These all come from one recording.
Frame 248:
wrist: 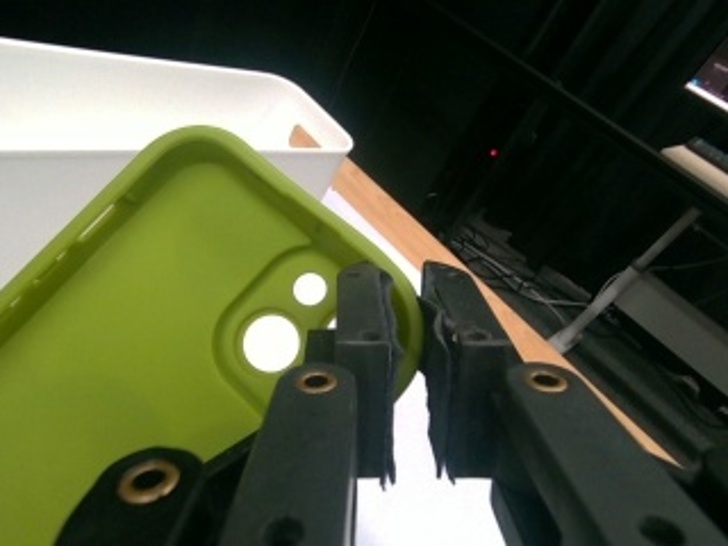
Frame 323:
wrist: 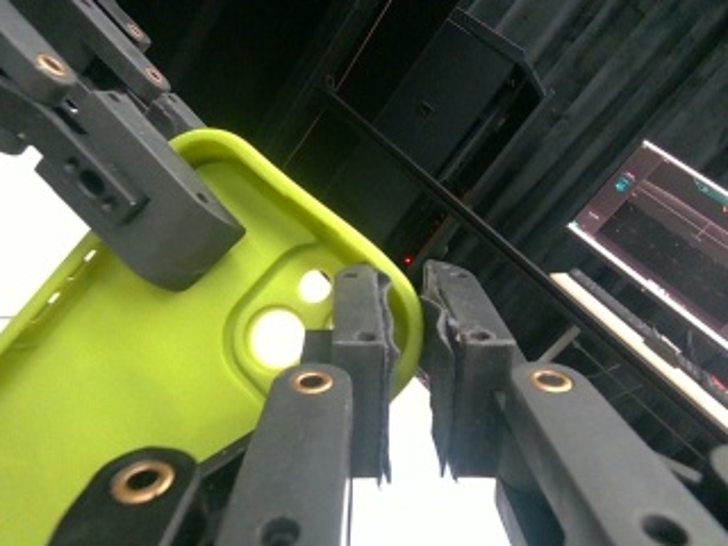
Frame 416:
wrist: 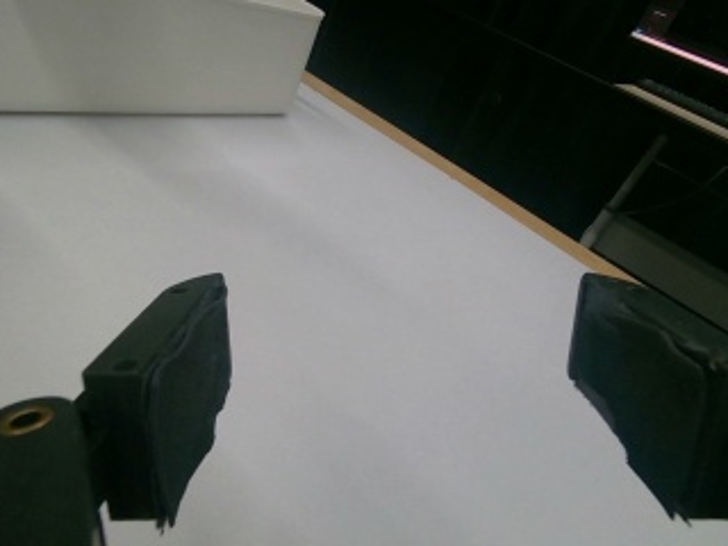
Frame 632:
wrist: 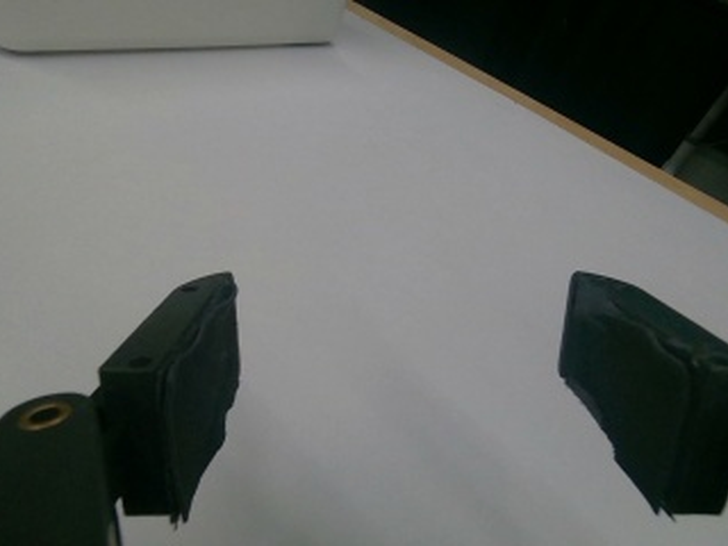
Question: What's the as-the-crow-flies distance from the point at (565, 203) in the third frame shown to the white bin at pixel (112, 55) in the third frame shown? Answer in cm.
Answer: 164.5

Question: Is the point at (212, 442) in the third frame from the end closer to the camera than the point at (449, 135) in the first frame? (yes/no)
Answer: Yes.

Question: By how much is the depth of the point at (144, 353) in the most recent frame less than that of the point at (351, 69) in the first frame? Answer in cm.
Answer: 137.4

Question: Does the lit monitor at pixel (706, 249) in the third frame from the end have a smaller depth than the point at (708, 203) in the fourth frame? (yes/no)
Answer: No.

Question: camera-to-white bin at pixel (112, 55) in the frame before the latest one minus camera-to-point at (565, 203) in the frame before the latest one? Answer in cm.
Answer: -139.8

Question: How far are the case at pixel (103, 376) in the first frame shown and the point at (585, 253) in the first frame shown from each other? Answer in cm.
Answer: 208.6

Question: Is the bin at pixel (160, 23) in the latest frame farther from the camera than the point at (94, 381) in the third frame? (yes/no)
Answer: Yes.

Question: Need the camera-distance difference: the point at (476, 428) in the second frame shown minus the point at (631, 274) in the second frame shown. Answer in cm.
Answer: -146.5

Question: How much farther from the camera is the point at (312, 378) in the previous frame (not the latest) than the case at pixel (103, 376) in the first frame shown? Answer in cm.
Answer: 13.0

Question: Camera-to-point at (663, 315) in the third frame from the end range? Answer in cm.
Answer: 152.0

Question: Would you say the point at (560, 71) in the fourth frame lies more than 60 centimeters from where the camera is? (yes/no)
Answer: Yes.

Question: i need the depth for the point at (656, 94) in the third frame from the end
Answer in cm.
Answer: 170.5

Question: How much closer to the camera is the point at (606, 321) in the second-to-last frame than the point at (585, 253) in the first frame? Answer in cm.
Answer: 187.2

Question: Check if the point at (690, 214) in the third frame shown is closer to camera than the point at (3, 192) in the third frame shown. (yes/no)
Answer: No.

